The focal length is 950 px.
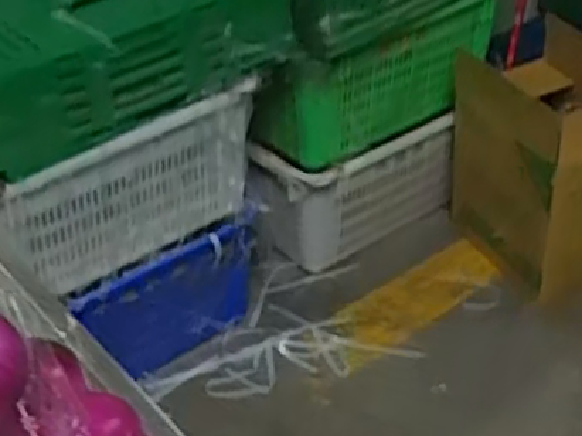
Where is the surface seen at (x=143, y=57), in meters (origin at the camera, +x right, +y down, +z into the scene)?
(-0.216, -0.236, 1.391)

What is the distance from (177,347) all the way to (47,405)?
1178 mm

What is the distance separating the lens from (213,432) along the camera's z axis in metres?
1.743

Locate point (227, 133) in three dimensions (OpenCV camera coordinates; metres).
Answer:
(-0.108, -0.142, 1.602)

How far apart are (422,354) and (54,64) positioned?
99.0 cm

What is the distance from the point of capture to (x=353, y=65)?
5.949ft

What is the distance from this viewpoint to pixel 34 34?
135.5 centimetres

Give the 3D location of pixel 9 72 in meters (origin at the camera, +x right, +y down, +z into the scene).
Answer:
(-0.372, -0.191, 1.246)

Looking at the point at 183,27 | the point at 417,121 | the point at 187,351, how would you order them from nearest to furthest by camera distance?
the point at 183,27
the point at 187,351
the point at 417,121

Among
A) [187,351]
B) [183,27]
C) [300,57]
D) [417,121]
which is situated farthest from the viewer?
[417,121]

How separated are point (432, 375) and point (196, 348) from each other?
18.08 inches

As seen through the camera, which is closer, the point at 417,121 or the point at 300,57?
the point at 300,57

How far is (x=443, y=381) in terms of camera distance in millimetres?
1838

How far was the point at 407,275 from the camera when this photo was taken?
2133 millimetres

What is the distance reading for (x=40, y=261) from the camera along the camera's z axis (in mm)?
1478

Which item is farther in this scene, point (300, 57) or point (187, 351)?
point (187, 351)

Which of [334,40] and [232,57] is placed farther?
[334,40]

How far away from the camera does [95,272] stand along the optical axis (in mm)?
1592

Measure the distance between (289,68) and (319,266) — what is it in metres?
0.536

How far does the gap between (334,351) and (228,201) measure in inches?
16.36

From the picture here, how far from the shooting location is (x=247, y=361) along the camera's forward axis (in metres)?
1.871

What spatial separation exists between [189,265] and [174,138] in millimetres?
278

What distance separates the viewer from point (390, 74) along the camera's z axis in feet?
6.253
